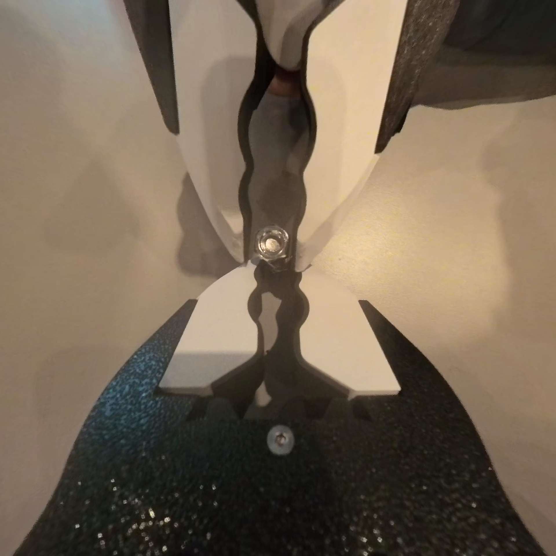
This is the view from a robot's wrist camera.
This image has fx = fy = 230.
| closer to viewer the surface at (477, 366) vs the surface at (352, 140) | The surface at (352, 140) |
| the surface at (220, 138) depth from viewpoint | 84 mm |
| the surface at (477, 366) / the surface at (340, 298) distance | 102 mm |
